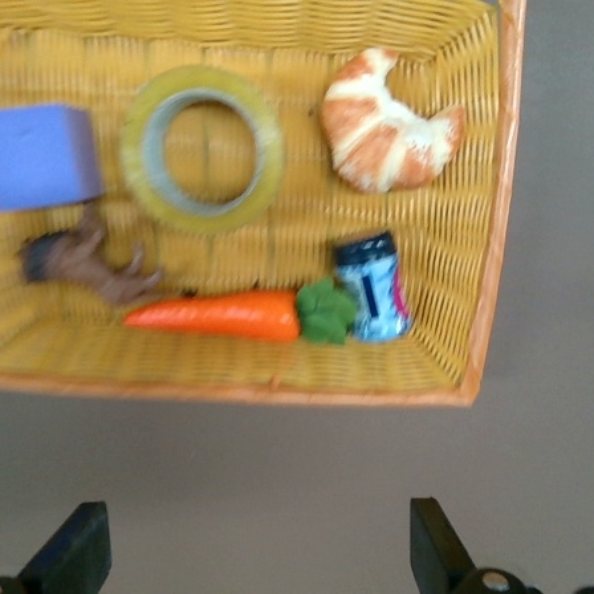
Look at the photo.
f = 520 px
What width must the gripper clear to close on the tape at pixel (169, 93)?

0.110 m

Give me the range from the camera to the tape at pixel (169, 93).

0.340 m

